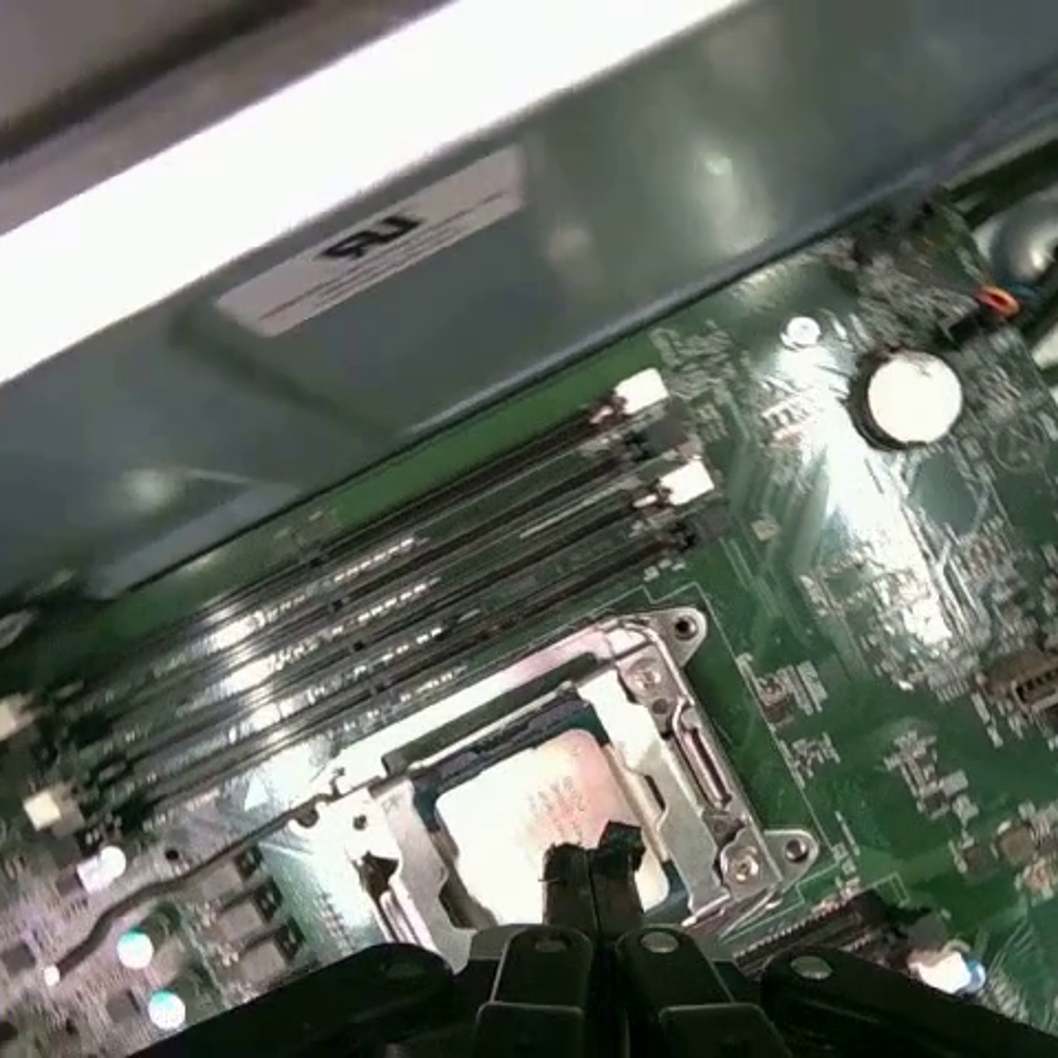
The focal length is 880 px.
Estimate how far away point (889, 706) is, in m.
0.195
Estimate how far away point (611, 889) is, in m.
0.132
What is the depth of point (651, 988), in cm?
9.8
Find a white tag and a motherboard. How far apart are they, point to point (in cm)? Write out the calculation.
White tag: at (472, 199), depth ~ 8.4 cm
Motherboard: at (774, 594), depth ~ 19.4 cm
Offset across the image ~ 7.4 cm
Depth offset = 19.4 - 8.4 = 11.0 cm
Distance = sqrt(offset across the image**2 + depth offset**2) = sqrt(7.4**2 + 11.0**2) = 13.3 cm
